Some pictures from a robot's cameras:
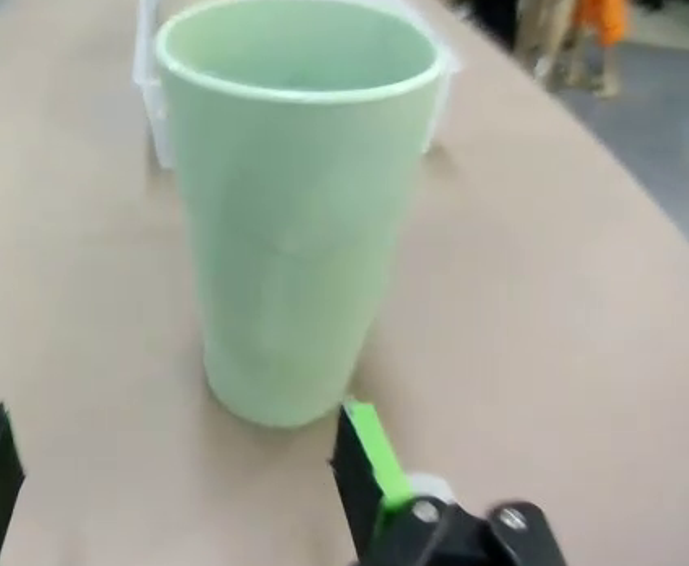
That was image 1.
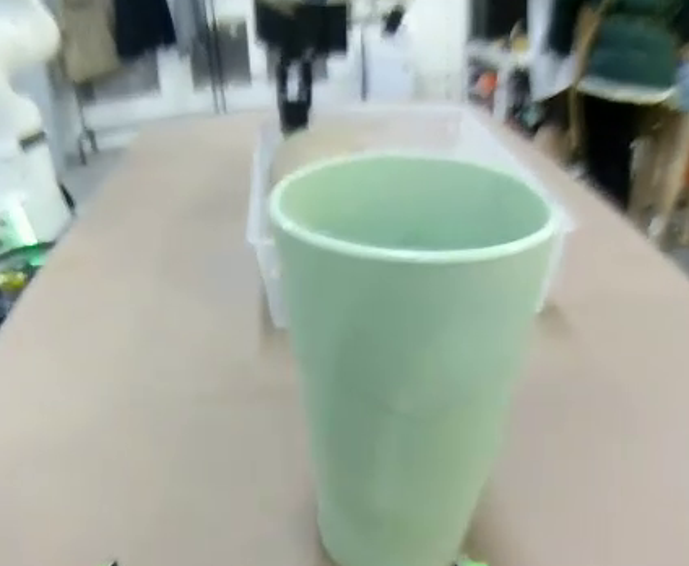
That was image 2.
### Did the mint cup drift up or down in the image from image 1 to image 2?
Down.

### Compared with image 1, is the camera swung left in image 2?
Yes.

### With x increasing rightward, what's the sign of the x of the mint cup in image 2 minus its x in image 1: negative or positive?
Positive.

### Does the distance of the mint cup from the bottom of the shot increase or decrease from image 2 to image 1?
Increase.

